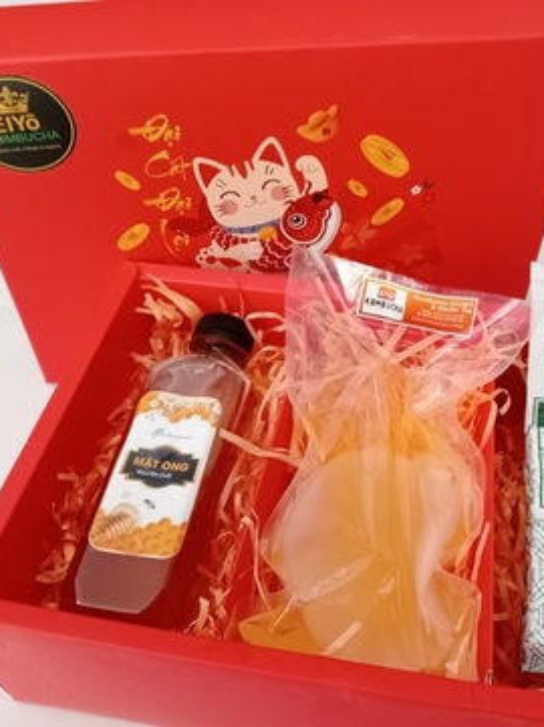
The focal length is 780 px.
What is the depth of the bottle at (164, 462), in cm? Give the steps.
Edge pixels: (227, 312), (110, 611)
True size ≈ 16.4 cm
Apparent size = √((227 - 110)² + (611 - 312)²) = 321 px
Distance from the camera = focal length · true size / apparent size = 780 · 16.4 / 321 = 39.9 cm
